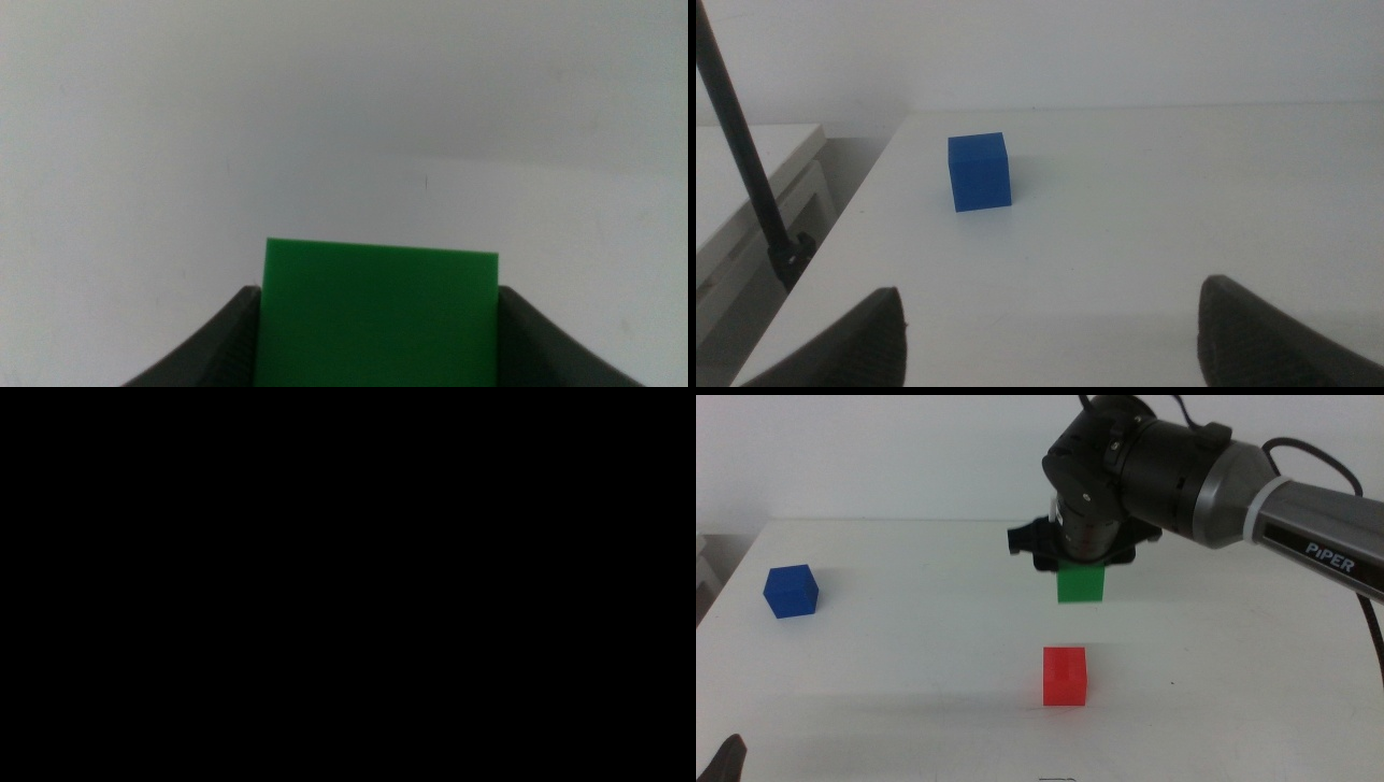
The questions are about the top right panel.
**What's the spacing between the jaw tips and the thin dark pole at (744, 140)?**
Estimated at 42.3 cm.

